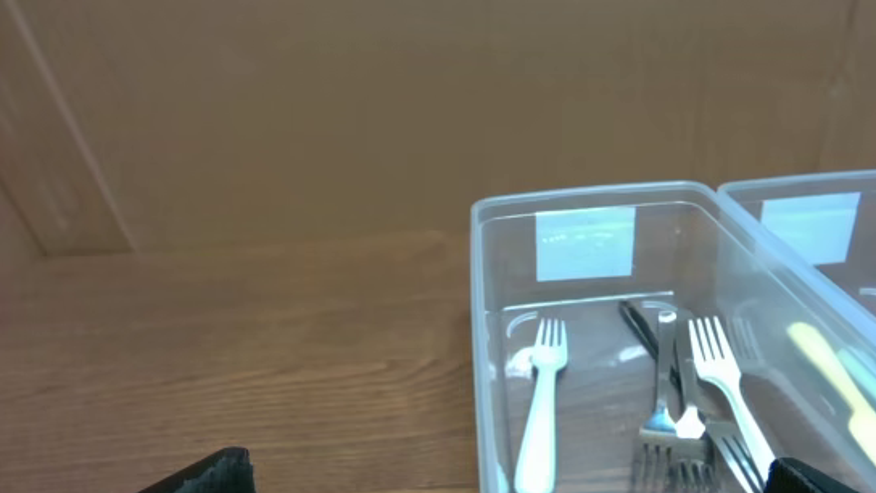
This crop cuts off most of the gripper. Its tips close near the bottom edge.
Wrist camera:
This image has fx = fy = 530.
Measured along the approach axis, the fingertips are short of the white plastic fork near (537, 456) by 15.8 centimetres.
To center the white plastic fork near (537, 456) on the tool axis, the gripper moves 1.4 centimetres to the right and 14.6 centimetres down.
